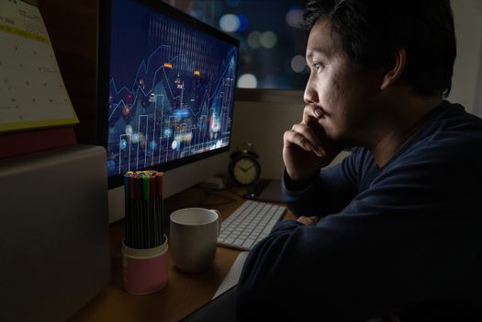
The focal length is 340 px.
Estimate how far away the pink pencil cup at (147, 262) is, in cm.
61.3
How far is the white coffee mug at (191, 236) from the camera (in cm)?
69.8
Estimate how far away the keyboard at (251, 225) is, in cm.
96.3
